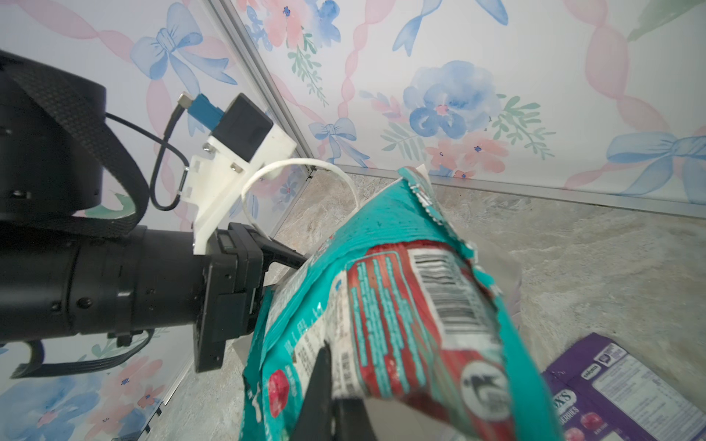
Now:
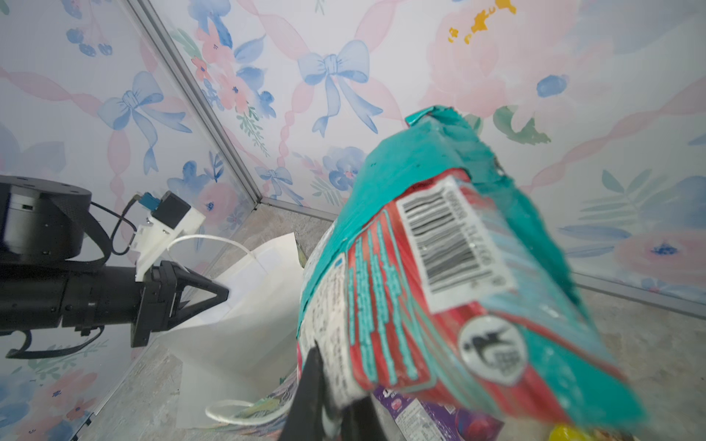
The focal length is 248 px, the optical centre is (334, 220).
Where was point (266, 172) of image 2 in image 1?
[322, 129]
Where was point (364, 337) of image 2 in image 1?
moved
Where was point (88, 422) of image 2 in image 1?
[159, 412]
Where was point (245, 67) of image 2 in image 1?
out of view
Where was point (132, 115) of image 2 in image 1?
[170, 61]
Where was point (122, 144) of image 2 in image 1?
[163, 98]
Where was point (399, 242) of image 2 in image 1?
moved
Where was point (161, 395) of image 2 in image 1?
[230, 390]
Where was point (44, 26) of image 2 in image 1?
out of view
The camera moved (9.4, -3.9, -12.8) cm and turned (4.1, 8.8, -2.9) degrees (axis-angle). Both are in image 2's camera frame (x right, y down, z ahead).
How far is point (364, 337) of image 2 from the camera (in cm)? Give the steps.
In image 1: it moved, so can't triangulate
Depth ≈ 6.7 cm
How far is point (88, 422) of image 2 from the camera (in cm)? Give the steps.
In image 1: (159, 412)
Lens distortion: small, but non-square pixels can throw off triangulation
Depth ≈ 53.0 cm
